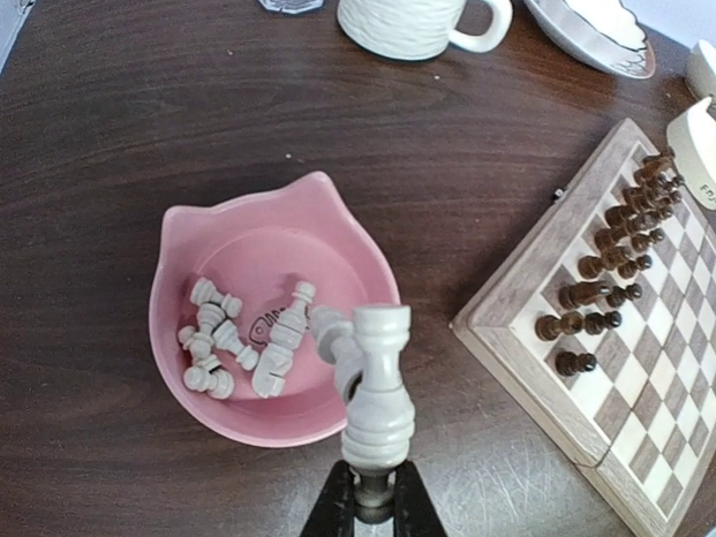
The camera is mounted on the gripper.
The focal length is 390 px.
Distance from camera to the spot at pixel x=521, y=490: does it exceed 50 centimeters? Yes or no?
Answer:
No
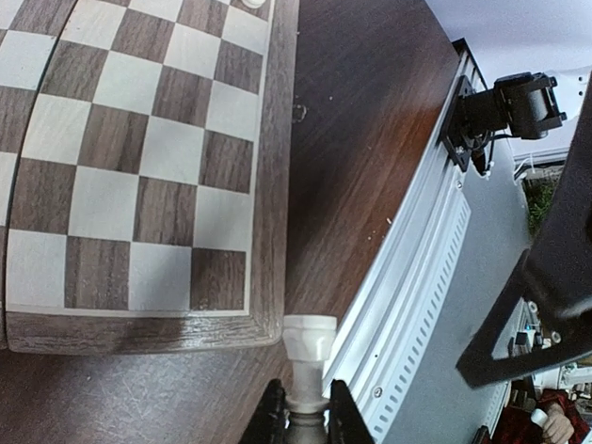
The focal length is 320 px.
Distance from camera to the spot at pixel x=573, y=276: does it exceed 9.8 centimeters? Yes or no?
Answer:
No
